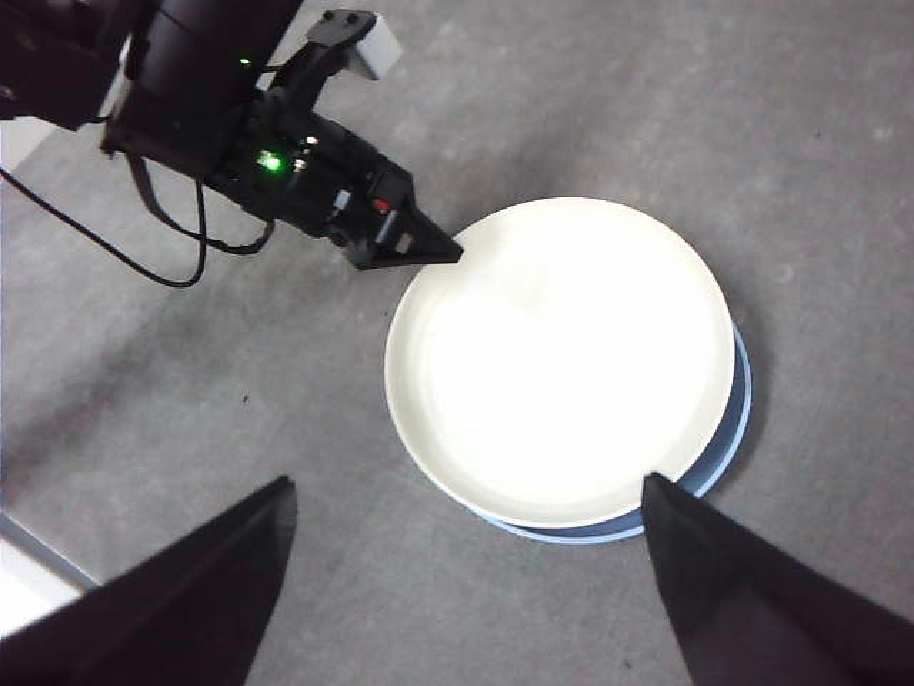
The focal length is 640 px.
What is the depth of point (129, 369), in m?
0.53
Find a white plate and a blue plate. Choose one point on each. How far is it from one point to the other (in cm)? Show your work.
White plate: at (560, 360), depth ~ 40.6 cm
Blue plate: at (703, 475), depth ~ 34.2 cm
Gap across the image ~ 8.8 cm
Depth gap = 40.6 - 34.2 = 6.4 cm
Distance = sqrt(gap across the image**2 + depth gap**2) = sqrt(8.8**2 + 6.4**2) = 10.9 cm
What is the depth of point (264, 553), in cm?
10.6
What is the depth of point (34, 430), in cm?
51.9
